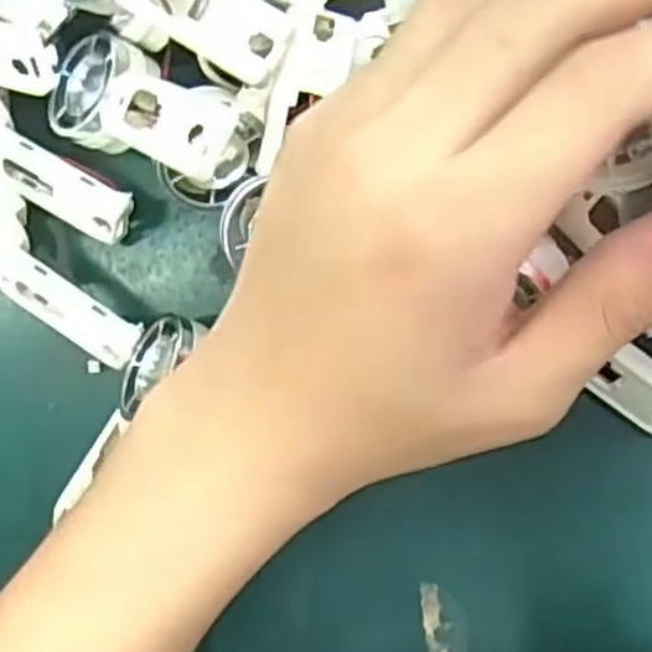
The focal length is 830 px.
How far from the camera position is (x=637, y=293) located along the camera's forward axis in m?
0.165

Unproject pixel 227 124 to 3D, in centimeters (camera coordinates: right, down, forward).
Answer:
(-2.9, -6.1, 24.9)

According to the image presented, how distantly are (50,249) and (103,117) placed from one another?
6.9cm

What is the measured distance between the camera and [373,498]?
0.295 metres

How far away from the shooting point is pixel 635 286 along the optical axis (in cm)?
16.4

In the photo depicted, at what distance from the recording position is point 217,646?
32.0 centimetres

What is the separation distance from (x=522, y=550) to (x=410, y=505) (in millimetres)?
42

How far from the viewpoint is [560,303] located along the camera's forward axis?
0.170 m

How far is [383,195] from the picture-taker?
0.535 feet

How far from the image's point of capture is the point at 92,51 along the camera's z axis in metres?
0.297

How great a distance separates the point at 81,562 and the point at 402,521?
11.3cm

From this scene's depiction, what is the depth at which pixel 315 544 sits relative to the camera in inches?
11.88

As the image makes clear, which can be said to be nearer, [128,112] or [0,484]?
[128,112]

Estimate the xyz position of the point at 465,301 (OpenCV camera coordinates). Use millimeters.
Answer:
(27, -5, 161)

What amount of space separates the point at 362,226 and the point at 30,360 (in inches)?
8.08

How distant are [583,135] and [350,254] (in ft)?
0.168

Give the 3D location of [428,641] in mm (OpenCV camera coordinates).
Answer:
(36, 111, 299)

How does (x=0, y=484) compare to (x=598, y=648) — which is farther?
(x=0, y=484)

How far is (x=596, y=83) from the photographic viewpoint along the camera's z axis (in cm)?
15.2

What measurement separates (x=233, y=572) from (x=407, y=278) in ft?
0.328

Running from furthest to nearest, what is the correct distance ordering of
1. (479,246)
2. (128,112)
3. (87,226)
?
(87,226) > (128,112) > (479,246)

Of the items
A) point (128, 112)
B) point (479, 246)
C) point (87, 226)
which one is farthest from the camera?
point (87, 226)
